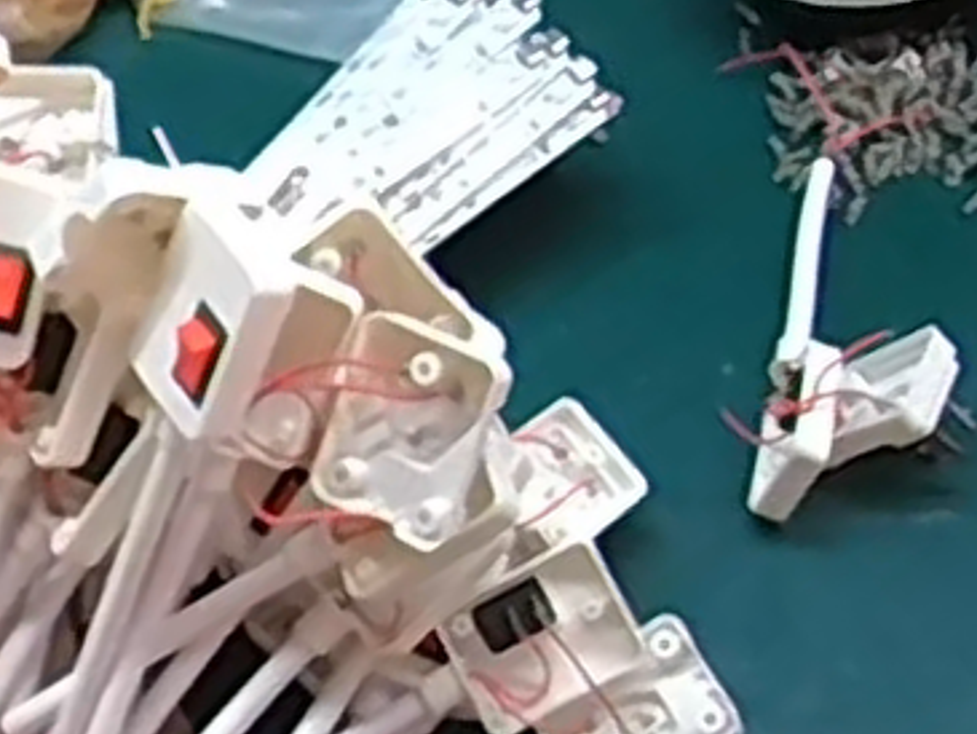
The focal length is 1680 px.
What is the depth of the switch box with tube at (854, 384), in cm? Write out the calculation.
Opposite edges: (831, 157), (763, 522)
Physical size ≈ 12.4 cm
Size in the image = √((831 − 763)² + (522 − 157)²) = 371 px
Depth = focal length × physical size / size in the image = 1680 × 12.4 / 371 = 56.2 cm
